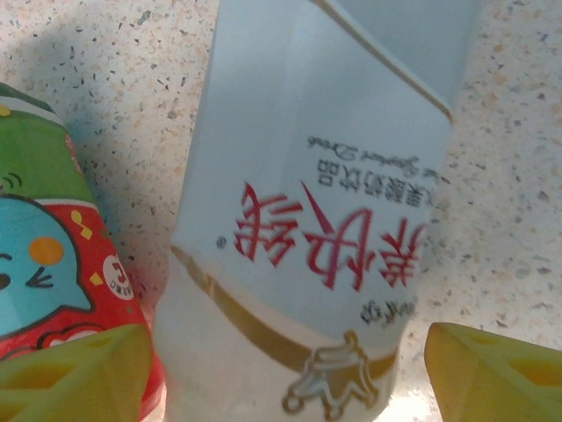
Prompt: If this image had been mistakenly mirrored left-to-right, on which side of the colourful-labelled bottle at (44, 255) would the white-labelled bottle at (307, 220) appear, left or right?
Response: left

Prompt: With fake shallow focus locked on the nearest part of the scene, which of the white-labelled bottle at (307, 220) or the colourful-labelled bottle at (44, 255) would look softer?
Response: the colourful-labelled bottle

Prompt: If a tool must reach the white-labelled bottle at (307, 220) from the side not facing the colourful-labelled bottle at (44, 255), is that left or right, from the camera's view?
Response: right

